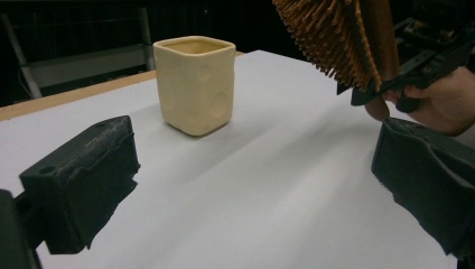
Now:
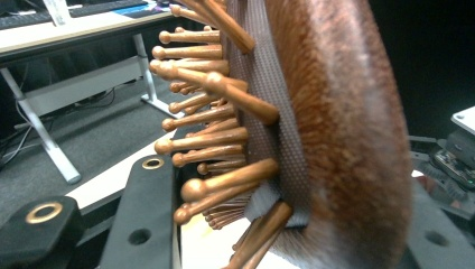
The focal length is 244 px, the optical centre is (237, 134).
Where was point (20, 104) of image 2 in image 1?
[23, 71]
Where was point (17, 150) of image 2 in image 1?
hidden
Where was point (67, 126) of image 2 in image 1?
hidden
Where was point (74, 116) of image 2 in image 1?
hidden
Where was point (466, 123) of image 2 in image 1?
out of view
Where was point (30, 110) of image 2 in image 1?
[32, 78]
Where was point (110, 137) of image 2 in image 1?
hidden
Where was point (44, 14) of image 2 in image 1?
out of view
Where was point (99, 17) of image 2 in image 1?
out of view
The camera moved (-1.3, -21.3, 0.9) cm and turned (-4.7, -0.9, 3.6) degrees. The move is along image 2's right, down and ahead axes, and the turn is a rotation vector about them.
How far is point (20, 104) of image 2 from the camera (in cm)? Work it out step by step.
Same point in image 1: (23, 71)
Lens distortion: small
With the camera's turn undone = (23, 71) rotated by (4.7, 0.9, -3.6) degrees = (21, 64)
Disparity in y = 64 - 104 = -40 px
Pixels from centre = 64 - 134 = -70 px
Depth = (focal length * move down - pixels from centre * move ahead) / disparity = (244 * (-21.3) - (-70) * 0.9) / (-40) = (-5197.2 - (-63)) / (-40) = -5134.2 / (-40) = 128.4 cm
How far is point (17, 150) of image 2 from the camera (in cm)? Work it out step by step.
Same point in image 1: hidden, so can't triangulate
Estimated depth ~ 154.6 cm
